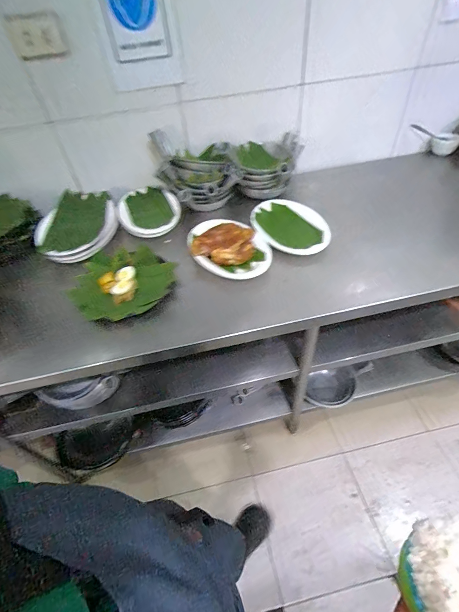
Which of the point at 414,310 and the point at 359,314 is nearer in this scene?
the point at 359,314

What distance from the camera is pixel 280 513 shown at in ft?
4.032

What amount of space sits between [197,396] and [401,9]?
1421 millimetres

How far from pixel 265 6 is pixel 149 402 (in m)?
1.270

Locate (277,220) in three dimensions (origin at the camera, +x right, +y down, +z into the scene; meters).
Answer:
(0.166, -0.296, 1.056)

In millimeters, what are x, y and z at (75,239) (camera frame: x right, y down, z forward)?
(-559, -242, 1109)

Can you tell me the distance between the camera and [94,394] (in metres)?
0.938

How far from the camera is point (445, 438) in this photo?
4.592ft

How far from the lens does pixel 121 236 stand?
1018 mm

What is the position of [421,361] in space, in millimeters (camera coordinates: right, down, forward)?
(824, 238, 1311)

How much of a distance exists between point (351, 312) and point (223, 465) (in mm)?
999

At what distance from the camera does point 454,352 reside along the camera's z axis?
1341mm

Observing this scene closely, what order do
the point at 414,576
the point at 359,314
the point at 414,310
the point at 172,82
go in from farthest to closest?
the point at 414,310, the point at 172,82, the point at 359,314, the point at 414,576

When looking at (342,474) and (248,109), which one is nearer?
(248,109)

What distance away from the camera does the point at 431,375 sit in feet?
4.280

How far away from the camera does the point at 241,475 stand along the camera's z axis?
133.6 cm

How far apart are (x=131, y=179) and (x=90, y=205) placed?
349 mm

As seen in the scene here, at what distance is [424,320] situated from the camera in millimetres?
1070

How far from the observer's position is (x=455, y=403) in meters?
1.502

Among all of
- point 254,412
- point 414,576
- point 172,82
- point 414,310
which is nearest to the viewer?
point 414,576

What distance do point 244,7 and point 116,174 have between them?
2.549 feet

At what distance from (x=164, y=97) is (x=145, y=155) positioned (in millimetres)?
280

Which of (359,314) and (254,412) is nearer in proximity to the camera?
(359,314)
